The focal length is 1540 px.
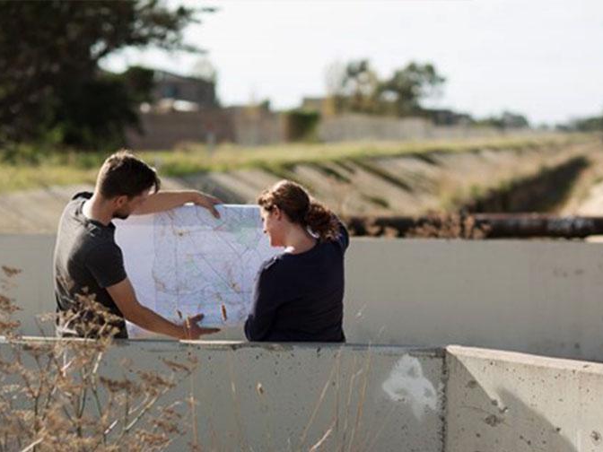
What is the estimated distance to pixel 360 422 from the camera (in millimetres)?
7723

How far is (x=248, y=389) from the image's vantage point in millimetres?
7683

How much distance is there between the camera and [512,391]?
7212 mm

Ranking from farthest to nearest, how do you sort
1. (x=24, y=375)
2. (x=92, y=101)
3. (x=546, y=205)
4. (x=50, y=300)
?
(x=546, y=205)
(x=92, y=101)
(x=50, y=300)
(x=24, y=375)

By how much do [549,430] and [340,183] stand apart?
17.3 meters

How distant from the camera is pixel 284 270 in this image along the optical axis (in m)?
7.56

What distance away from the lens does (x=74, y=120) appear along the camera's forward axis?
157 ft

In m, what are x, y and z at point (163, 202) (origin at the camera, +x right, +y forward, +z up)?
(-0.78, 8.68, 0.13)

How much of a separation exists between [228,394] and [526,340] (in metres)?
7.79

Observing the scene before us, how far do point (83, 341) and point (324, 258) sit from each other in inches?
61.4

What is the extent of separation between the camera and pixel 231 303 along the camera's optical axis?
848cm

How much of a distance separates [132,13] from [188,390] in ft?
99.9

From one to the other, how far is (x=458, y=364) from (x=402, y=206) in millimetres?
29904

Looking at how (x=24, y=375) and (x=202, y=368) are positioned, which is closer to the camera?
(x=24, y=375)

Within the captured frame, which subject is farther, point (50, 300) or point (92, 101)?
point (92, 101)

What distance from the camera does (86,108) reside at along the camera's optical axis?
48117 mm

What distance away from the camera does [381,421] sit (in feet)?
25.4

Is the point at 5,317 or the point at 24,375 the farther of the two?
the point at 5,317

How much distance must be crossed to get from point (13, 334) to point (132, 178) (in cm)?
97

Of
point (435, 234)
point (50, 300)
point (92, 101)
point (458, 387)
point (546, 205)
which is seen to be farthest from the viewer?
point (546, 205)

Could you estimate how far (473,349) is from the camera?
24.6ft

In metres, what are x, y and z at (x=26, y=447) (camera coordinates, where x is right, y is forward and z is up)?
(-1.17, 6.54, -0.94)

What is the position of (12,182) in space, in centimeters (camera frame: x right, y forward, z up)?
(-473, 2509, 71)
